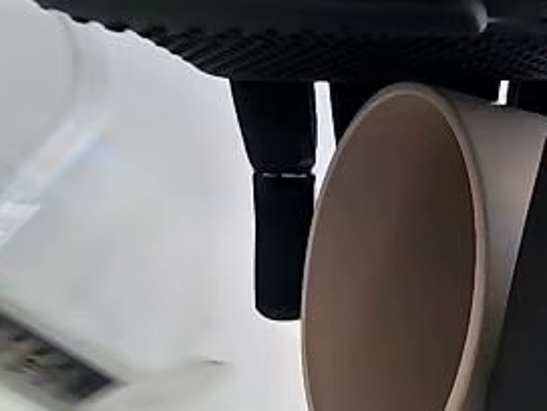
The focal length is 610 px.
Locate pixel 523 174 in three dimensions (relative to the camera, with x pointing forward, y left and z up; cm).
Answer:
(8.4, -3.6, 0.5)

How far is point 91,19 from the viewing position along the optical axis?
7.4 centimetres

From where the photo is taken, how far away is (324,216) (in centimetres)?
13.8

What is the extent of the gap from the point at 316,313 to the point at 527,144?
0.069m

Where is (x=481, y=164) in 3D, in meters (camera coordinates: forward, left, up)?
(0.083, -0.029, 0.006)

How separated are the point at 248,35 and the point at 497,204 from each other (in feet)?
0.132

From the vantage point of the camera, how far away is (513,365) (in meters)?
0.071

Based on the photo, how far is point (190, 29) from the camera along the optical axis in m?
0.074

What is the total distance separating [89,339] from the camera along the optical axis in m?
0.727

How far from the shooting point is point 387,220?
0.134 m

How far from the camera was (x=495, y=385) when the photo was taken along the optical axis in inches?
3.01

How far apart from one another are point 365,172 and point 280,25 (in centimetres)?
6.8

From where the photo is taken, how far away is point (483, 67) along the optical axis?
9.8 centimetres

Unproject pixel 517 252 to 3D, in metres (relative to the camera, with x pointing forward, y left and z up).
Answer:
(0.078, -0.033, -0.007)

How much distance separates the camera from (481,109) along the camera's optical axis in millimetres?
92
